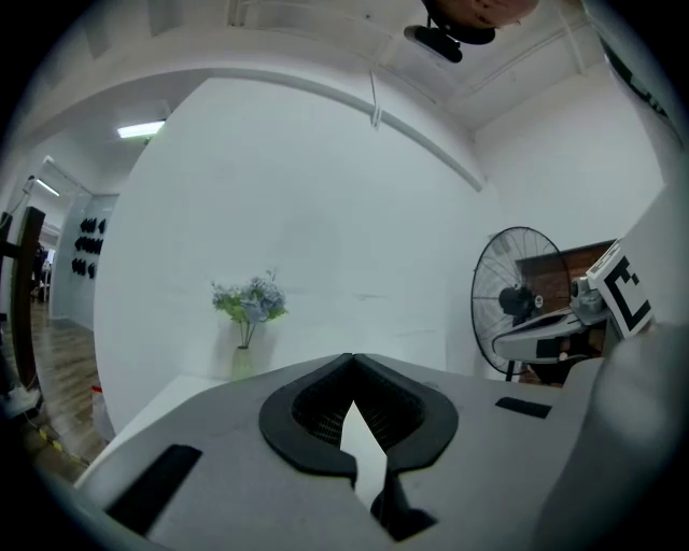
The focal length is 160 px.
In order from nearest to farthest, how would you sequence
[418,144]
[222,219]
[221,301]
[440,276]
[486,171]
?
[221,301], [222,219], [440,276], [418,144], [486,171]

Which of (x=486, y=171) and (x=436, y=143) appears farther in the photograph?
(x=486, y=171)

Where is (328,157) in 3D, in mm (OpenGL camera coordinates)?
(-79, 496, -600)

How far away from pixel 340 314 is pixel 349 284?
0.107m

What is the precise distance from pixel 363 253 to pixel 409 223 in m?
0.316

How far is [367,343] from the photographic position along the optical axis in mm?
557

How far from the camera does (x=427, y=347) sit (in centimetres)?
67.7

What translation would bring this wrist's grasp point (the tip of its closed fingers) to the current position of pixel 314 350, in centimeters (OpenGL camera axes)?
(-11.1, -18.5, -37.1)

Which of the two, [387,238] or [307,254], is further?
[387,238]

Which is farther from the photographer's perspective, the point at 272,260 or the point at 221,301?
the point at 272,260

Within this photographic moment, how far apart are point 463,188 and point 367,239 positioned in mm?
1156

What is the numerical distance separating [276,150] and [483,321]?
1.152 metres

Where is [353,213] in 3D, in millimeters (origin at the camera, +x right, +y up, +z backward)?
(23, 237, -607)

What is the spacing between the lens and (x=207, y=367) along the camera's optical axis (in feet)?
1.125

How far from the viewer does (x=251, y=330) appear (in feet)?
1.363

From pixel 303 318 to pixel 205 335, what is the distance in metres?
0.295

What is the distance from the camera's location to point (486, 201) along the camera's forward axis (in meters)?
1.228

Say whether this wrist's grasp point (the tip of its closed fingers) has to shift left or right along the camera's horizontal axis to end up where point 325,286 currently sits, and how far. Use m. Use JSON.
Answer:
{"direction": "left", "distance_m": 0.079}

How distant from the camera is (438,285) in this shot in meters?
0.756

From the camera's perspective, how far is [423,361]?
65.6 centimetres

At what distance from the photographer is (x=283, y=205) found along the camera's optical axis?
1.644 ft

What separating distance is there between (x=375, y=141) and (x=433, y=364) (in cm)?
119.0

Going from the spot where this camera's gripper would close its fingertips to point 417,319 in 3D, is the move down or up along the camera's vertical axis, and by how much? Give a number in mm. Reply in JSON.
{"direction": "down", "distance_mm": 140}

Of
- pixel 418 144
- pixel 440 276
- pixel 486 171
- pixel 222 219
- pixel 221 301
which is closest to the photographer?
pixel 221 301

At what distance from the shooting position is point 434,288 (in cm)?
74.0

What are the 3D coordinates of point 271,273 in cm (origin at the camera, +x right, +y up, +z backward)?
(-22.7, 0.3, -46.2)

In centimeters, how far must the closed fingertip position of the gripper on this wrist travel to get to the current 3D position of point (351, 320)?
44.7
